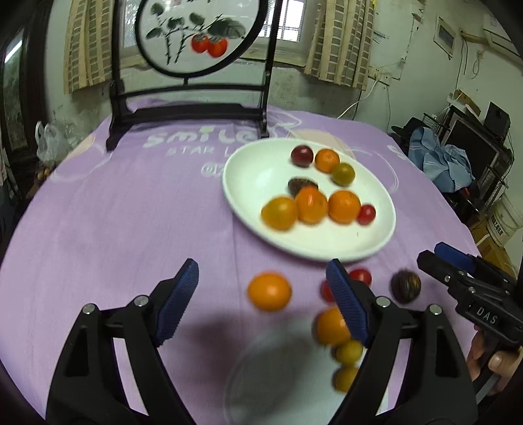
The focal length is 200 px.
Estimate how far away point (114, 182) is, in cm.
25.4
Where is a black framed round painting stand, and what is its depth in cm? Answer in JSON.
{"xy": [189, 108], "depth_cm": 38.2}
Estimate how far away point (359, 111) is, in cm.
100.9
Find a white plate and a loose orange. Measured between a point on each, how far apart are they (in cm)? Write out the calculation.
White plate: at (261, 167), depth ≈ 31.6 cm
Loose orange: at (269, 292), depth ≈ 15.5 cm
Gap across the image ≈ 13.4 cm
Depth gap = 31.6 − 15.5 = 16.1 cm
Distance = √(gap across the image² + depth gap²) = √(13.4² + 16.1²) = 20.9 cm
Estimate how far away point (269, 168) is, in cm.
32.0
